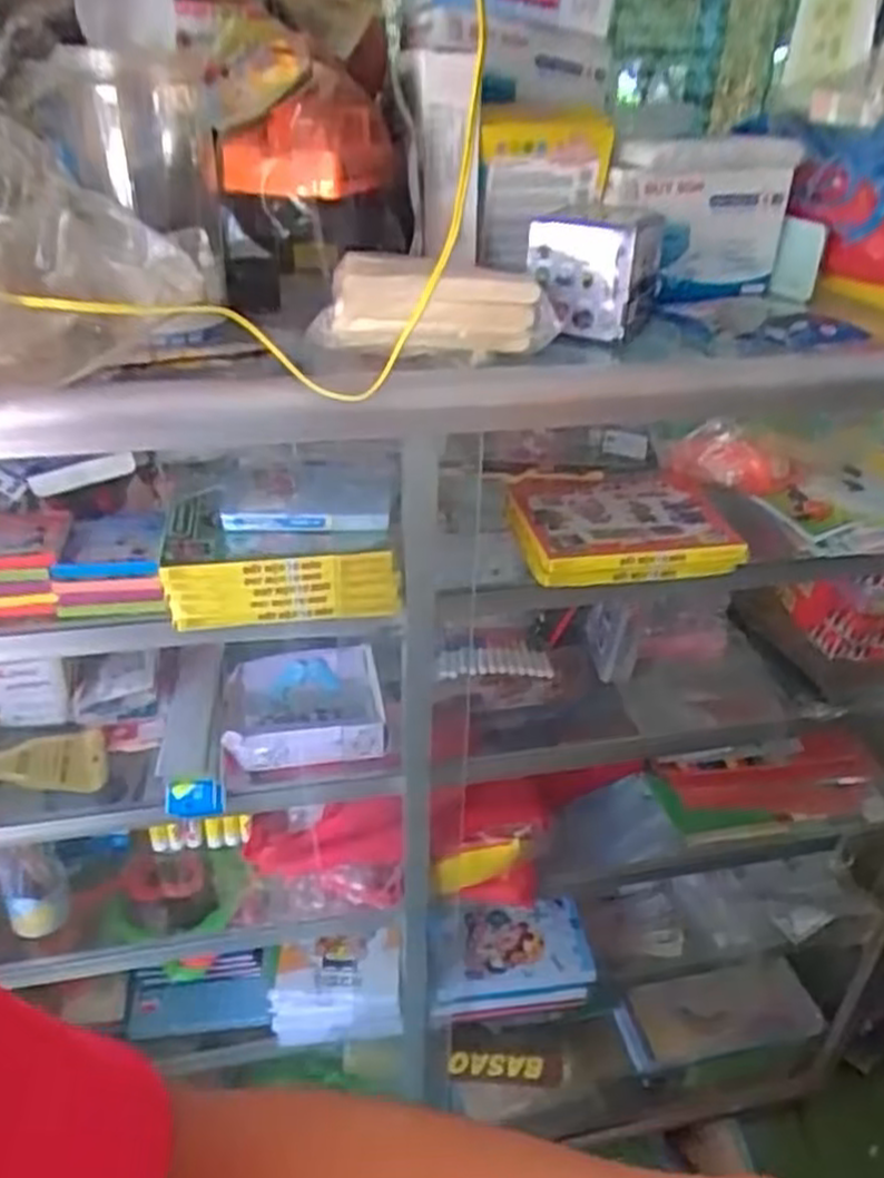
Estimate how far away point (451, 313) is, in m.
0.613
